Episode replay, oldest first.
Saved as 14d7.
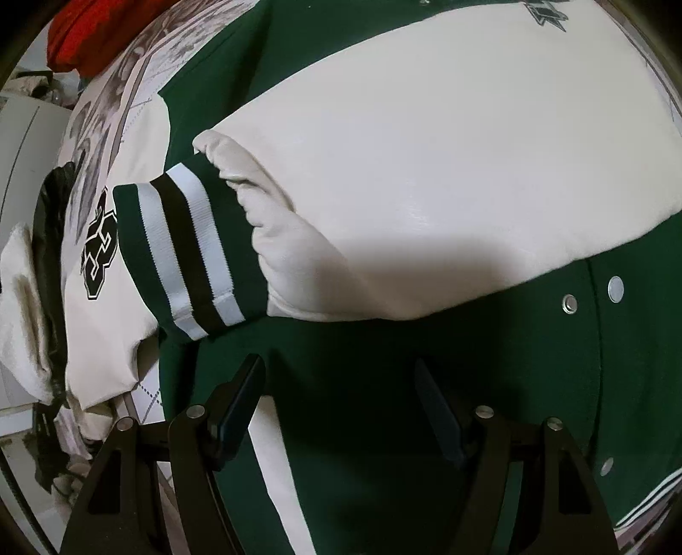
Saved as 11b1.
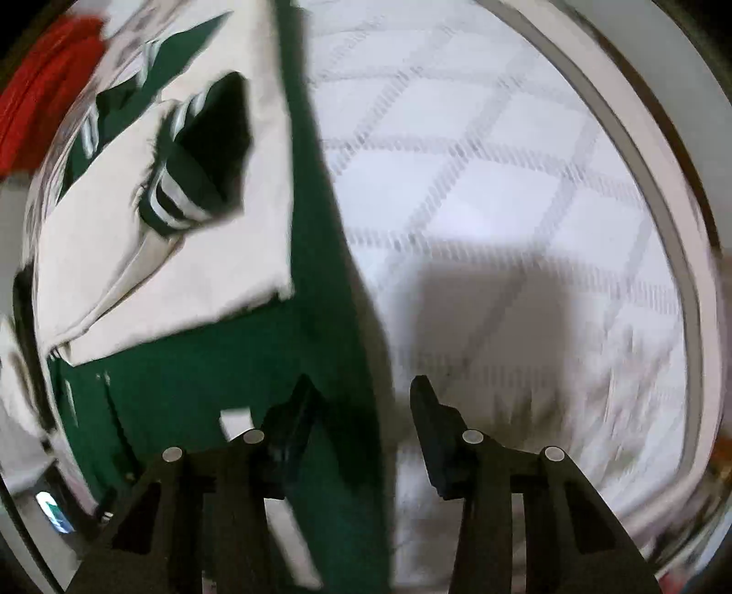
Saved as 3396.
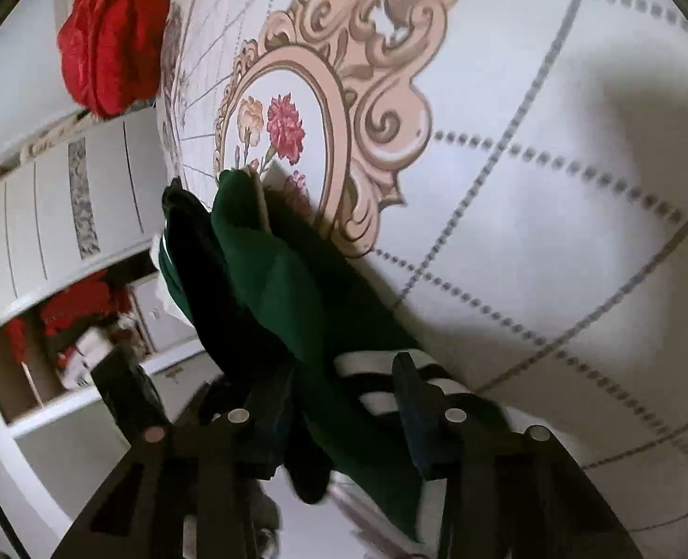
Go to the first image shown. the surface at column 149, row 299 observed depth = 10.5 centimeters
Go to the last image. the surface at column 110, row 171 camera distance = 134.0 centimeters
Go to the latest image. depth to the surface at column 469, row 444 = 6.3 centimeters
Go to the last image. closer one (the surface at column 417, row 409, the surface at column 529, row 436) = The surface at column 529, row 436
